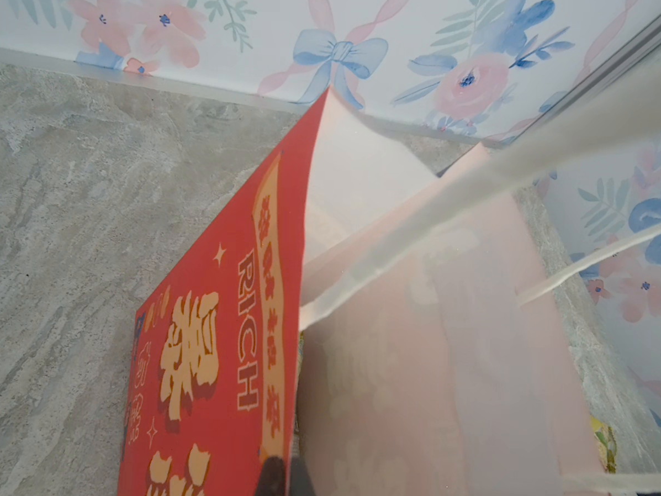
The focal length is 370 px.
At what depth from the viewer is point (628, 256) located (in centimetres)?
73.0

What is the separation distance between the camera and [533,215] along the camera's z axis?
0.75 meters

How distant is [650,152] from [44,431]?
3.040ft

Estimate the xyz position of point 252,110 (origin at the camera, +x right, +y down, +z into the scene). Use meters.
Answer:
(-0.111, -0.177, 0.511)

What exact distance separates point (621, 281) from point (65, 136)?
35.39 inches

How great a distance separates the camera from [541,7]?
59.5 cm

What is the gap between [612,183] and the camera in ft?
2.46

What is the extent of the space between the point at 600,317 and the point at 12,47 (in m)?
1.00

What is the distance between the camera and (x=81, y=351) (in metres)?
0.29

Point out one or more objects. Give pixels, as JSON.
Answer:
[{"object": "red wall", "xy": [216, 383]}]

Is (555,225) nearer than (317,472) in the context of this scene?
No

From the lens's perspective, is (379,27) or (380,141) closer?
(380,141)

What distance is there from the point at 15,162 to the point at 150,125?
14.1 centimetres

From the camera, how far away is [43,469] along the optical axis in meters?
0.24

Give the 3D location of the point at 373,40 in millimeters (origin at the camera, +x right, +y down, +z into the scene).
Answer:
(57, -274, 547)

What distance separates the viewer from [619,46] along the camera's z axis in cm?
71.2

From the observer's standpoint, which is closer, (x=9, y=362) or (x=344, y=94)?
(x=9, y=362)

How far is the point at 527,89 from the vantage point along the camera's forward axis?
740 mm
